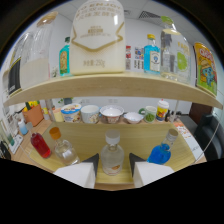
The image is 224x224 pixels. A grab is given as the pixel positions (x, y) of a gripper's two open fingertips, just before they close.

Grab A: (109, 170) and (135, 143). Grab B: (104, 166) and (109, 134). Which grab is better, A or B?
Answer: B

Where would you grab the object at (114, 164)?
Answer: [[93, 149], [131, 149]]

